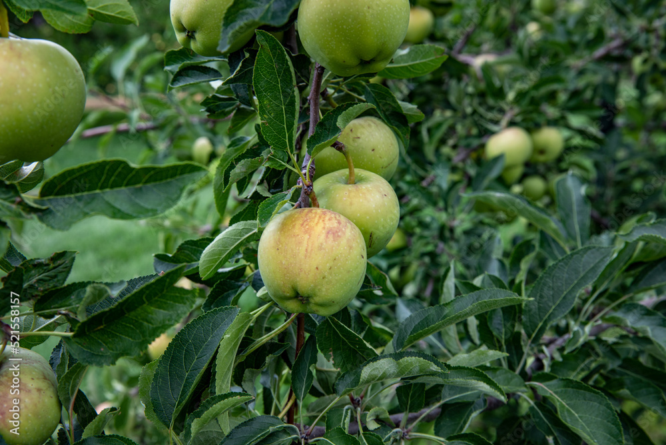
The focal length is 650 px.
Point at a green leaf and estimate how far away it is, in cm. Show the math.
Location: (114, 191)
Edge pixels: (35, 202), (204, 175)
Span in pixels = √((204 − 35)² + (202 − 175)²) = 171 px
True span ≈ 10.3 cm
Distance = focal length × true span ÷ span in pixels = 650 × 10.3 ÷ 171 = 39.2 cm
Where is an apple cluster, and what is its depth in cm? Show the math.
Location: (335, 226)
Edge pixels: (288, 310), (387, 126)
Span in pixels = √((387 − 288)² + (310 − 126)²) = 209 px
True span ≈ 13.9 cm
Distance = focal length × true span ÷ span in pixels = 650 × 13.9 ÷ 209 = 43.2 cm
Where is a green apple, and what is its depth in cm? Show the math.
Location: (312, 261)
Edge pixels: (266, 227), (357, 293)
Span in pixels = √((357 − 266)² + (293 − 227)²) = 112 px
True span ≈ 7.2 cm
Distance = focal length × true span ÷ span in pixels = 650 × 7.2 ÷ 112 = 41.8 cm
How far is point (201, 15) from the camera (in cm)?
46.0
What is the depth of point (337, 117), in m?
0.43
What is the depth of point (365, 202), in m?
0.46
